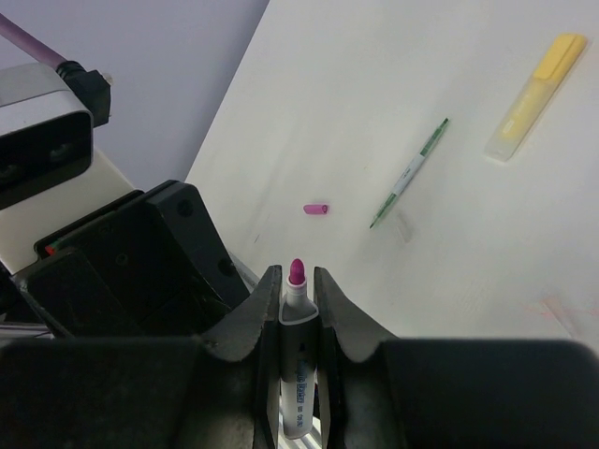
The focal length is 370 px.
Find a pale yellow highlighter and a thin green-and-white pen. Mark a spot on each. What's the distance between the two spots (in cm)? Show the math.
Pale yellow highlighter: pixel (566, 49), depth ≈ 30.6 cm
Thin green-and-white pen: pixel (408, 173), depth ≈ 38.5 cm
Difference in the image plane ≈ 14.6 cm
Depth difference = 38.5 - 30.6 = 7.9 cm
Straight-line distance = √(difference in the image plane² + depth difference²) = √(14.6² + 7.9²) = 16.6 cm
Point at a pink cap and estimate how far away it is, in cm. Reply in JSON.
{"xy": [313, 210], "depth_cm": 46.7}
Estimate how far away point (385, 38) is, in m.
0.468
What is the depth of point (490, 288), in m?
0.311
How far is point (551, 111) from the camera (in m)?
0.314
